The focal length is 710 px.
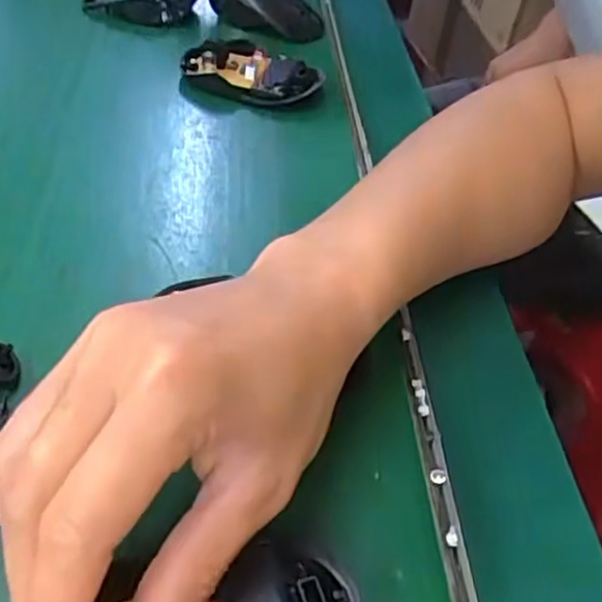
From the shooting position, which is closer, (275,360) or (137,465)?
(137,465)

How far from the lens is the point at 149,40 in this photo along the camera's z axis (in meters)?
0.513

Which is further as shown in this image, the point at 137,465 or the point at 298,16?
the point at 298,16

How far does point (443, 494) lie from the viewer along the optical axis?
0.277 m

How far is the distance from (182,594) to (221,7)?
0.450 m

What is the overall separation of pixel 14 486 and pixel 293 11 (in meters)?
0.445

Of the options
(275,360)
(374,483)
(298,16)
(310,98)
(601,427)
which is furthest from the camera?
(601,427)

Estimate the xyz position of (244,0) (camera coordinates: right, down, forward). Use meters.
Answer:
(-0.043, -0.231, 0.523)

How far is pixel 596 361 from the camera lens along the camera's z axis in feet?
2.385

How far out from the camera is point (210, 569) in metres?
0.204

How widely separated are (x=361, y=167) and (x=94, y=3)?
0.256 metres

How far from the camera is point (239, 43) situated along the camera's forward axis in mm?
486

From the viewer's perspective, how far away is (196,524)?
0.205m

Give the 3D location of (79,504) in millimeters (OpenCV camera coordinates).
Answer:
(-53, 48, 171)

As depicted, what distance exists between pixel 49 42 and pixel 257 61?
334mm

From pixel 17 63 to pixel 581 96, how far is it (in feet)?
1.945

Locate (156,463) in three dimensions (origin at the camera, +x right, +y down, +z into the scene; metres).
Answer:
(-0.036, 0.040, 0.177)

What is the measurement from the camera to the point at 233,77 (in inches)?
18.14

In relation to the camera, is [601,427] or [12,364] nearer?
[12,364]

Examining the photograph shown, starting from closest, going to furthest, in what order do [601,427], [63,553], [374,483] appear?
[63,553] < [374,483] < [601,427]

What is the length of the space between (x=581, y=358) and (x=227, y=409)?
0.621 metres

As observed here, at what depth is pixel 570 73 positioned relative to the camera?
351 mm

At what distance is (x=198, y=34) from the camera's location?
1.711 feet
